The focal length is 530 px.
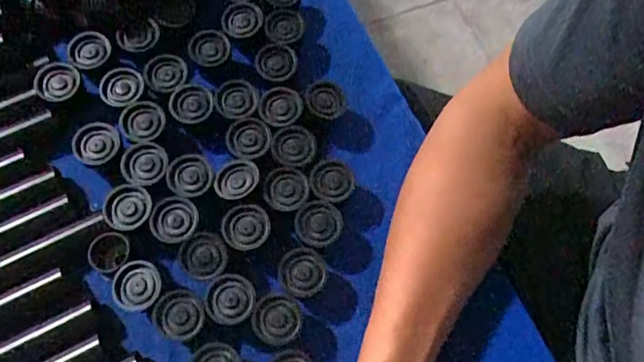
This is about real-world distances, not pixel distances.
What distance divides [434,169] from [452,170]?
0.048 feet

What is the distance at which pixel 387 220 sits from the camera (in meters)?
0.411

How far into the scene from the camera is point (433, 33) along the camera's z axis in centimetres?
133.5

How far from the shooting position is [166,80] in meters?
0.423

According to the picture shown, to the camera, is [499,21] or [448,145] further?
[499,21]

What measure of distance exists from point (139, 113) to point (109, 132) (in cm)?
2.6

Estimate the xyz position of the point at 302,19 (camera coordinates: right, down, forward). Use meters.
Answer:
(-0.017, -0.143, 0.466)

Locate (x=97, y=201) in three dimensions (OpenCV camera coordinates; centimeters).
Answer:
(-17.5, 1.6, 41.1)

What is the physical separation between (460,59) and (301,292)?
108.7cm

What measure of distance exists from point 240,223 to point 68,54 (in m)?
0.201

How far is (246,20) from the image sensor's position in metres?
0.448

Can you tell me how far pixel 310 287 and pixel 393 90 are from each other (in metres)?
0.188

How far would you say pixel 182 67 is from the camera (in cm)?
42.0

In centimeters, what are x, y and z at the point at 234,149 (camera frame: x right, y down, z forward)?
(-6.8, -2.5, 41.0)

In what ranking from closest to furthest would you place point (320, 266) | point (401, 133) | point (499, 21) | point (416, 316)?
1. point (416, 316)
2. point (320, 266)
3. point (401, 133)
4. point (499, 21)

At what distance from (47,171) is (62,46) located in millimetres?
105

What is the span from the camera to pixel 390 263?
1.216 feet

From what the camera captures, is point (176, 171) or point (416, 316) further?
point (176, 171)

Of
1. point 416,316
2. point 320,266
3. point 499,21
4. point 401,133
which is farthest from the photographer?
point 499,21

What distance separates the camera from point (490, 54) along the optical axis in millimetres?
1364

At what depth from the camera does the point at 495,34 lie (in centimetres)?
137.5

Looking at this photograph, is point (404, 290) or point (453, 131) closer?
point (404, 290)

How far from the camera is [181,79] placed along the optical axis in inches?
16.81
